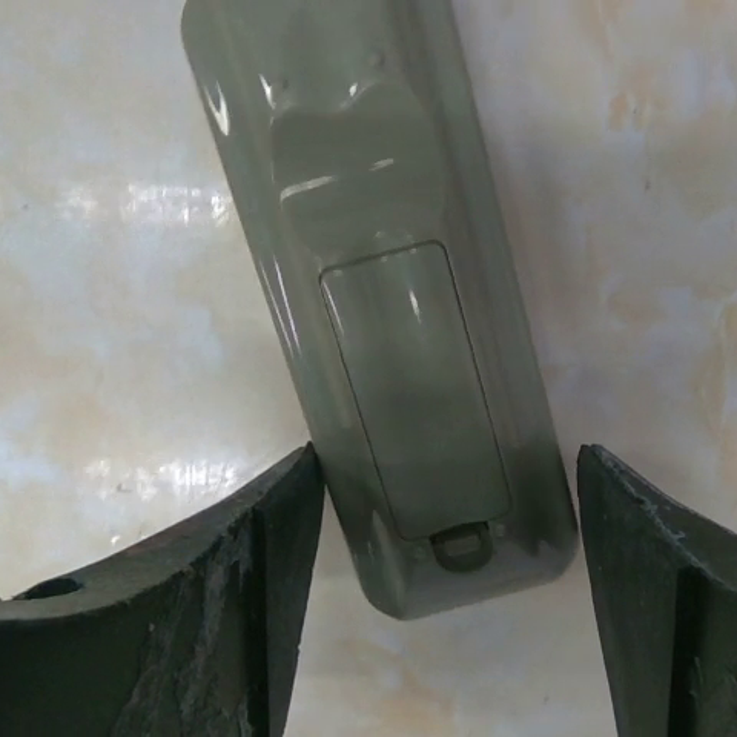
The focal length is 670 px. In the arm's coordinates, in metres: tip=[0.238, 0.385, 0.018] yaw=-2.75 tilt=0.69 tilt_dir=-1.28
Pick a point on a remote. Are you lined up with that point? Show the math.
Remote: pixel (407, 353)
Where the gripper would land if lowered vertically: (449, 464)
Offset right in the image ≈ -0.010 m
Offset up in the image ≈ 0.029 m
Image right, in the arm's axes = (cos(yaw), sin(yaw)) = (cos(-2.75), sin(-2.75)) = (-0.924, -0.382)
Image up, in the arm's axes = (-sin(yaw), cos(yaw)) = (0.382, -0.924)
Move = offset right × image right + offset up × image up = -0.010 × (-0.924, -0.382) + 0.029 × (0.382, -0.924) = (0.020, -0.023) m
New position = tip + move = (0.238, 0.385) + (0.020, -0.023) = (0.258, 0.362) m
Length of the move = √(0.020² + (-0.023)²) = 0.030 m
Lined up (within 0.02 m)? 0.030 ≥ 0.02, so no
